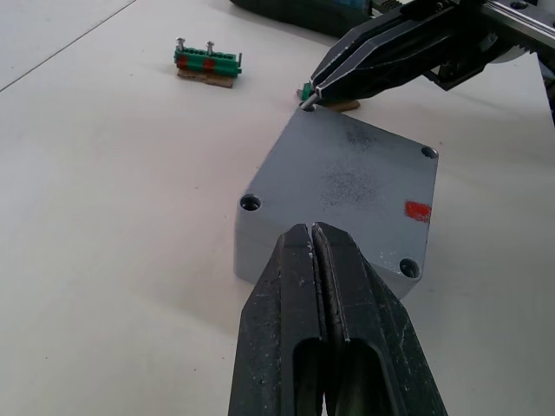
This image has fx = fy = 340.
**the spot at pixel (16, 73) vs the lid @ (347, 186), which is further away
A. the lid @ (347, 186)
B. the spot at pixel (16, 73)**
B

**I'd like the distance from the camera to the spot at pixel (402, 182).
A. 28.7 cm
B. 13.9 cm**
B

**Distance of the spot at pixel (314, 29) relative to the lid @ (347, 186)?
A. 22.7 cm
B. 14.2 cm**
A

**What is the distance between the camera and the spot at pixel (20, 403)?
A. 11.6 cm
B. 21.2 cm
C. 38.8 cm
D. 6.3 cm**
A

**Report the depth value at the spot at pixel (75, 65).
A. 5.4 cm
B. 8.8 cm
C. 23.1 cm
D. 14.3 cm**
C

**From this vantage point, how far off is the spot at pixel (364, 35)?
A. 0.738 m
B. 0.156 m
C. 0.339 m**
B

